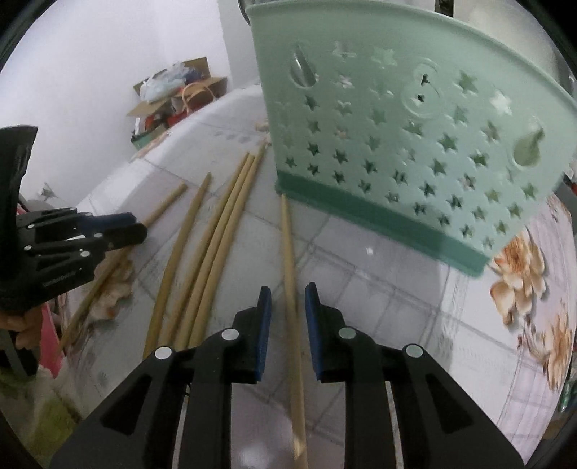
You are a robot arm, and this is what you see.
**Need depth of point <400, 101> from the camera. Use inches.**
about 3.1 inches

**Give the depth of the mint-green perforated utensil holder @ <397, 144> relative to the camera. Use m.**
about 0.097 metres

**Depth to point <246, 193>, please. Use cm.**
about 18.3 centimetres

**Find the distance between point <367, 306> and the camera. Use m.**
about 0.124 metres

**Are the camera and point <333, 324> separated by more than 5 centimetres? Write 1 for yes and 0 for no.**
1

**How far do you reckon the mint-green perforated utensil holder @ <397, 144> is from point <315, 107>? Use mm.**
about 49 millimetres

